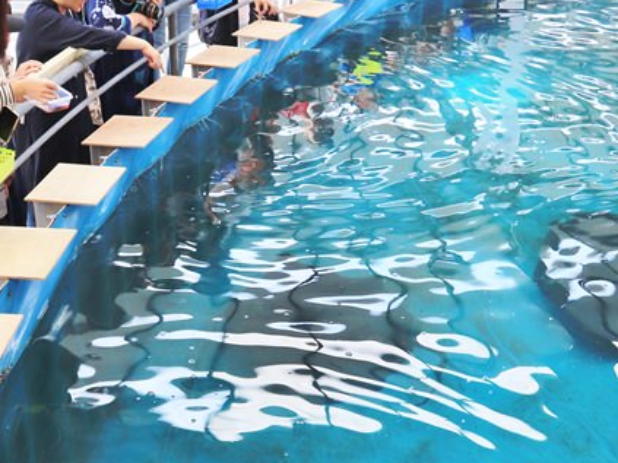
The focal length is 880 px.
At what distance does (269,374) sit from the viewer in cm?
465

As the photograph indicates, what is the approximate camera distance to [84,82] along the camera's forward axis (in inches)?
240

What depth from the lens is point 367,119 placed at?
8.14 meters

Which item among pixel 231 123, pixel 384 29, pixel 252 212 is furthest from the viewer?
pixel 384 29

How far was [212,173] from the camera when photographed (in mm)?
6963

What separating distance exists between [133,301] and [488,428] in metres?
2.19

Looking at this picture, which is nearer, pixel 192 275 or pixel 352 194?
pixel 192 275

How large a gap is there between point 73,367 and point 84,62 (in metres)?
1.85

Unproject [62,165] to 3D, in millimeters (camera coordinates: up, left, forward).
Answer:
(392, 1496, 5360)

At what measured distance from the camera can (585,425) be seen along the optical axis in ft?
14.6

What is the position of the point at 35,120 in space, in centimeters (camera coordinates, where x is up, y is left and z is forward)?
(67, 167, 544)

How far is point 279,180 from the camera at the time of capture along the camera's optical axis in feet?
22.6

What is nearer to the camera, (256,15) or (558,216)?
(558,216)

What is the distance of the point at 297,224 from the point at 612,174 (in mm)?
2770

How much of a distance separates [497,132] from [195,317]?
3.96 m

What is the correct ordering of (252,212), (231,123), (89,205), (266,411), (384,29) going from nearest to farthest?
(266,411)
(89,205)
(252,212)
(231,123)
(384,29)

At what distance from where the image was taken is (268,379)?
15.1 feet

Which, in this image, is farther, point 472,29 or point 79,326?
point 472,29

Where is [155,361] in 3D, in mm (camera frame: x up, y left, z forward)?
(-700, 826, 4676)

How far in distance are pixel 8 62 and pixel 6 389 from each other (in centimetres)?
165

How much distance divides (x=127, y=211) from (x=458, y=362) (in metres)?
2.65

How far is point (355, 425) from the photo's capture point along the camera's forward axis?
432 centimetres

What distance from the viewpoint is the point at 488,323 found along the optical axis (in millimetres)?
5231
